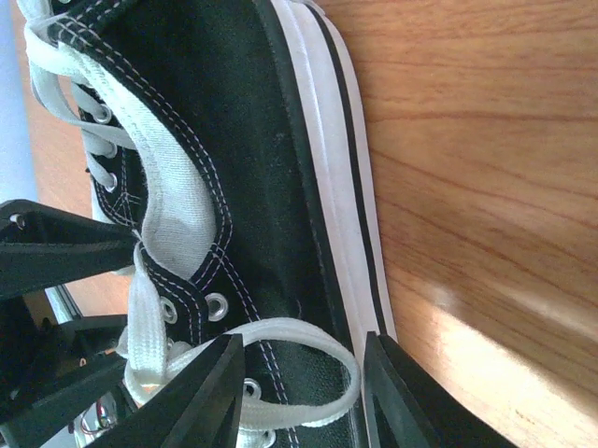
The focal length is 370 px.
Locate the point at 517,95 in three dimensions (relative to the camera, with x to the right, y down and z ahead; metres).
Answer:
(0.048, -0.028, 0.081)

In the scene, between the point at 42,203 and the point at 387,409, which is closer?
the point at 387,409

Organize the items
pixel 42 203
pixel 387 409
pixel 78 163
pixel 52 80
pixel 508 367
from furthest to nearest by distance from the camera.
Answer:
1. pixel 42 203
2. pixel 78 163
3. pixel 52 80
4. pixel 508 367
5. pixel 387 409

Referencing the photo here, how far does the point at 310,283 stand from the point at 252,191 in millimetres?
33

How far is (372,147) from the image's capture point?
0.111 m

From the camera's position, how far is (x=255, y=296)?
0.124 meters

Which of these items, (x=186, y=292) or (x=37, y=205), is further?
(x=37, y=205)

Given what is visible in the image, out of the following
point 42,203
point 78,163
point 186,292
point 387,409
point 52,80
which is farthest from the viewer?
point 42,203

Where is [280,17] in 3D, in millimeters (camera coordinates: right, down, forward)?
(-5, -54, 94)

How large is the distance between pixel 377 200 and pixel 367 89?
0.109 feet

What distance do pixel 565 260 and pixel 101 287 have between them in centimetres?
42.1

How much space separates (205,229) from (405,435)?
0.086 m

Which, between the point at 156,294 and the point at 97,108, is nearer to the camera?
the point at 156,294

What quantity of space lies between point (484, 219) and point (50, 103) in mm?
185

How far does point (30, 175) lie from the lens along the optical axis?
0.618m

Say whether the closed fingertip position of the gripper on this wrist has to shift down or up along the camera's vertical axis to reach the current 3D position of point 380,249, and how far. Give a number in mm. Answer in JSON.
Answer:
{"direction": "up", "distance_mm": 26}

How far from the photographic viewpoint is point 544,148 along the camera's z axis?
79 millimetres

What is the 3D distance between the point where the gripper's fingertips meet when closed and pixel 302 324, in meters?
0.007

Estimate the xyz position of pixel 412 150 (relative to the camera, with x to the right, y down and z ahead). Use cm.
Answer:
(3.1, -2.0, 10.2)

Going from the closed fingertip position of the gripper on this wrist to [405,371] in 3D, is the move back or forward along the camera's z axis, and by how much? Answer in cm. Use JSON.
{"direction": "back", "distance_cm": 2.6}

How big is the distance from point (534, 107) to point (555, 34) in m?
0.014

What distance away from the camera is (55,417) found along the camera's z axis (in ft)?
0.495

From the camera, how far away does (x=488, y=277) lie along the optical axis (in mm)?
92

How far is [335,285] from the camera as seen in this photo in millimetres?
99

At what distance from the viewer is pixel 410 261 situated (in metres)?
0.108

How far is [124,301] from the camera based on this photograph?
334mm

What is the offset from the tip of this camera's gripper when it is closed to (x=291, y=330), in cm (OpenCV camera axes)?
(-0.3, -0.5, 0.2)
